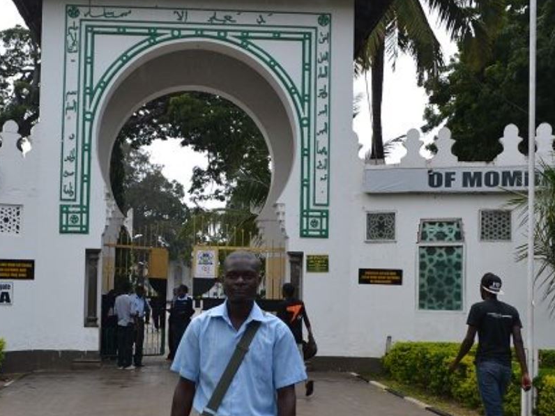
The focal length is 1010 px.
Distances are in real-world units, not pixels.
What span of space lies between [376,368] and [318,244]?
8.25 feet

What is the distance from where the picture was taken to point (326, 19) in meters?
19.4

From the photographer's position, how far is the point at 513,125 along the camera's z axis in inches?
711

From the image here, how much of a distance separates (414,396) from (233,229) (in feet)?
28.3

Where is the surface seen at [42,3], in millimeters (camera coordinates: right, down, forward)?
(-4368, -3811, 18632)

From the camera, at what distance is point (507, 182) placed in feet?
59.6

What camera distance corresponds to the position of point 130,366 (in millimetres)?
18423

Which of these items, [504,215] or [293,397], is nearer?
[293,397]

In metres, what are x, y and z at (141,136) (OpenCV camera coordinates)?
(-4.69, -2.47, 34.82)

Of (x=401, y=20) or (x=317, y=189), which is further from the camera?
(x=401, y=20)

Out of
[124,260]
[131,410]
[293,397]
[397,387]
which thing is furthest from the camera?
[124,260]

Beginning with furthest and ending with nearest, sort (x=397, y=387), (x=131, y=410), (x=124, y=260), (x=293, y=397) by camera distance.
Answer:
(x=124, y=260) → (x=397, y=387) → (x=131, y=410) → (x=293, y=397)

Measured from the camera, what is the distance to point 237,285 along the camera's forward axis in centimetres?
485

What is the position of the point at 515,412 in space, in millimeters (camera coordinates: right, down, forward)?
(2766, 2389, 11973)

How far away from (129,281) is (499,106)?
37.7 feet

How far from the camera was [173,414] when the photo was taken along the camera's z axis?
4911mm

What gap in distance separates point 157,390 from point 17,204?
505 cm

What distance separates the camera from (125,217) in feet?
69.4

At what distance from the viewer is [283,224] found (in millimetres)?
18899

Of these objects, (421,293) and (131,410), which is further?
(421,293)

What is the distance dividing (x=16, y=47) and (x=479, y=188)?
86.7ft

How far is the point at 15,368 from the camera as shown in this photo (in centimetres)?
1782

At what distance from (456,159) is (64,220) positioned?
7194 millimetres
